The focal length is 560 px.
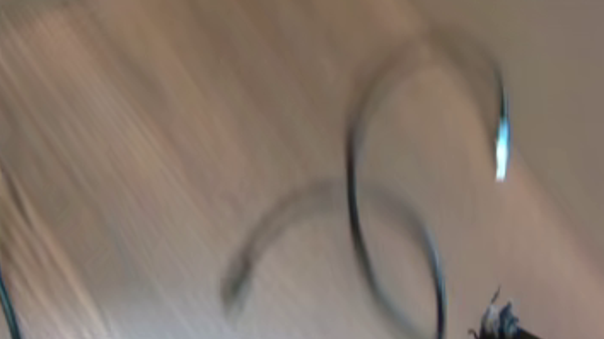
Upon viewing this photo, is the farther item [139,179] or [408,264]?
[408,264]

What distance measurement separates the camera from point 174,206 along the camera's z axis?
0.39 m

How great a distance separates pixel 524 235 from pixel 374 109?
175 millimetres

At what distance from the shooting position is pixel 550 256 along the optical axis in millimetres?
525

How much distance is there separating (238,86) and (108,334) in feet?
0.67

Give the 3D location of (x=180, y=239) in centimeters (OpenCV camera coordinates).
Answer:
(-8.6, 4.9, 38.2)

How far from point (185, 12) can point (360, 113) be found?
16.6 centimetres

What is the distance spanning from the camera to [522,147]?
0.54 metres

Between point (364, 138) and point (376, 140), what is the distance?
11 millimetres

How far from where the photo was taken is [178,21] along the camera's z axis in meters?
0.42

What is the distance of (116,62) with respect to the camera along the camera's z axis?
1.279ft

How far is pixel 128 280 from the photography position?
1.182 feet

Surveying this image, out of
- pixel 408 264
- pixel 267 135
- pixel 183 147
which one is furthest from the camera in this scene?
pixel 408 264

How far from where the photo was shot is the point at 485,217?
504 millimetres

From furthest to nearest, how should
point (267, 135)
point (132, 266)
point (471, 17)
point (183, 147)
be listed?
point (471, 17)
point (267, 135)
point (183, 147)
point (132, 266)

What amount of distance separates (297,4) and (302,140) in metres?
0.12

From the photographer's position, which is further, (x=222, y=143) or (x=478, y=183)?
(x=478, y=183)

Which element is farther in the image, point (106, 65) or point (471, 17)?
point (471, 17)

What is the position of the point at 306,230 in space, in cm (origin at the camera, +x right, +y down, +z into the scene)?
(0.2, 4.6, 42.6)

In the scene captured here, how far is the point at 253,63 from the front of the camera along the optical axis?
439mm

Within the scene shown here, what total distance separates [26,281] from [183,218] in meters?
0.11

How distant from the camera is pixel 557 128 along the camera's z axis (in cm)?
50.1

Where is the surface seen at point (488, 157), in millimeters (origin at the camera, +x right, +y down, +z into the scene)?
(163, -11, 522)
